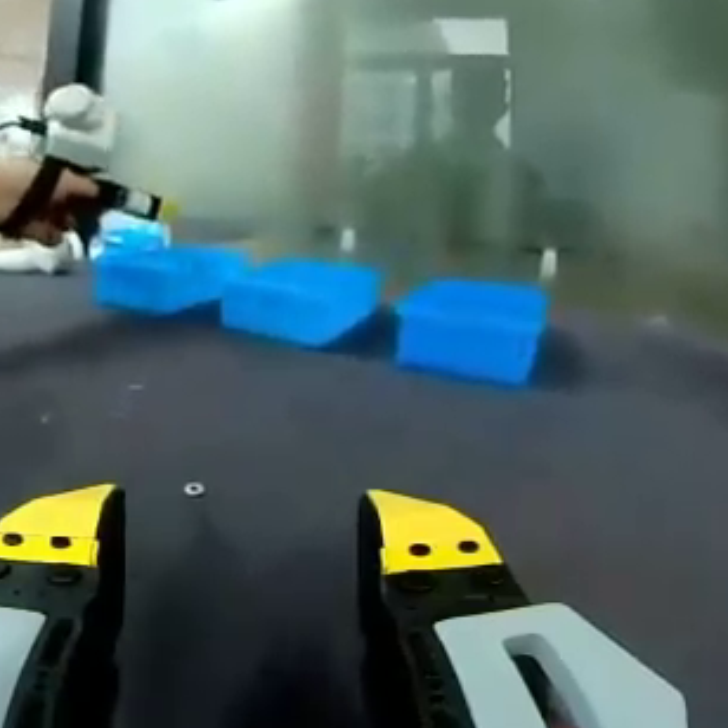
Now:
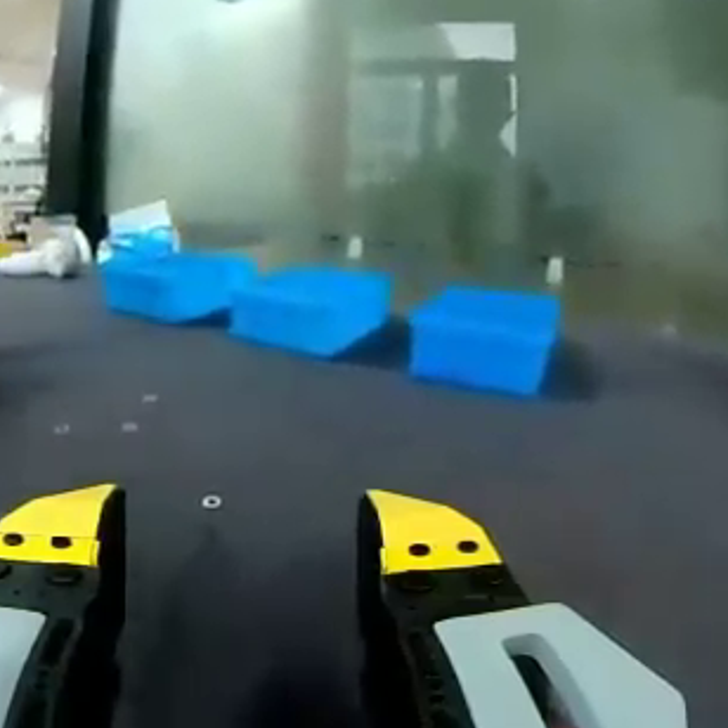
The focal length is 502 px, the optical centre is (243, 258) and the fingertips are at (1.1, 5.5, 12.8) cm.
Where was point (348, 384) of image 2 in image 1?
[337, 375]
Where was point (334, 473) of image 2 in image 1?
[324, 466]
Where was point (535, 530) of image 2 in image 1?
[524, 520]
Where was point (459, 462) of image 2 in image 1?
[450, 454]
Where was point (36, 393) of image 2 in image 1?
[30, 390]
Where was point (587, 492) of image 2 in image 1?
[576, 482]
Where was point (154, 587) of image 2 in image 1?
[149, 582]
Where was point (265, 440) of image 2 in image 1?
[254, 430]
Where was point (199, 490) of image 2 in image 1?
[184, 479]
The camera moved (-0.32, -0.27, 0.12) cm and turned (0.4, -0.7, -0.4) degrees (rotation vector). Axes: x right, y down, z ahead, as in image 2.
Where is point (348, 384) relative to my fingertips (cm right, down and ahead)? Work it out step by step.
In image 1: (337, 375)
Lens distortion: small
With the camera's turn undone = (337, 375) rotated by (-0.4, 0.7, 0.4) degrees = (343, 380)
Parallax in x = 343 - 348 = -5 px, too small to triangulate
Estimated depth ≈ 37.1 cm
Right of the camera ≈ 8.0 cm
Down from the camera ≈ 9.6 cm
From the fingertips = (right, down, depth) - fingertips = (8.0, 9.6, 37.1) - (1.1, 5.5, 12.8) = (6.9, 4.1, 24.3) cm
Between the fingers? no
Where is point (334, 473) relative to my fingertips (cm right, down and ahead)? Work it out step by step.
In image 1: (324, 466)
Lens distortion: too large to triangulate
Estimated depth ≈ 24.2 cm
Right of the camera ≈ 4.7 cm
Down from the camera ≈ 11.2 cm
From the fingertips = (right, down, depth) - fingertips = (4.7, 11.2, 24.2) - (1.1, 5.5, 12.8) = (3.6, 5.7, 11.4) cm
Between the fingers? no
